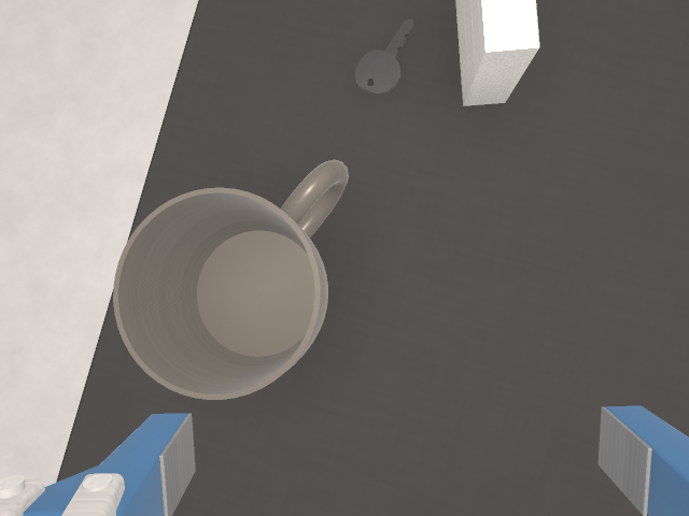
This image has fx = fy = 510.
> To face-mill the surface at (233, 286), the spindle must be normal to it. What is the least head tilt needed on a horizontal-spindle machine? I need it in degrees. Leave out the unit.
90
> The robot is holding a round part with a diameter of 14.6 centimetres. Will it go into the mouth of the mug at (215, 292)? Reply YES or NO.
NO
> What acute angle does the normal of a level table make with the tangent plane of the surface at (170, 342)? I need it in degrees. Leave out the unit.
4
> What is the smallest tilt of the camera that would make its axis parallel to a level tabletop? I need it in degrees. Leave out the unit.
84
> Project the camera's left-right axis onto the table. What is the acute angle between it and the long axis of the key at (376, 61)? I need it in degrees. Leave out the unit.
57
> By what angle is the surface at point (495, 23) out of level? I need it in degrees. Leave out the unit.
0
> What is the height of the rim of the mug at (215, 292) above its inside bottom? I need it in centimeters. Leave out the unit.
6.7
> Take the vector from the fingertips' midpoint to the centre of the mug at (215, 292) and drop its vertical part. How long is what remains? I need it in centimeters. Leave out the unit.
7.6
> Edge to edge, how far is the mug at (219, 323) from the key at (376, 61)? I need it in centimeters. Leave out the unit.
5.6
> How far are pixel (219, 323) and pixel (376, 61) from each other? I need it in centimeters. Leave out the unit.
15.9
